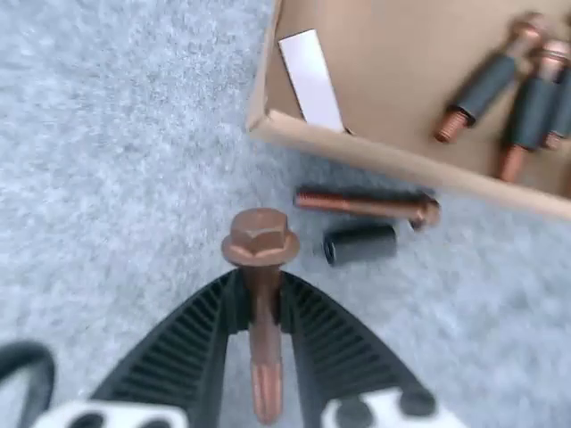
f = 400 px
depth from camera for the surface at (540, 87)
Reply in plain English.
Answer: Somewhere near 20.3 centimetres.
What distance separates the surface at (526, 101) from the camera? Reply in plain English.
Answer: Estimated at 20.5 centimetres.
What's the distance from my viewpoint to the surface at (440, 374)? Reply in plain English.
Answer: Roughly 24.0 centimetres.
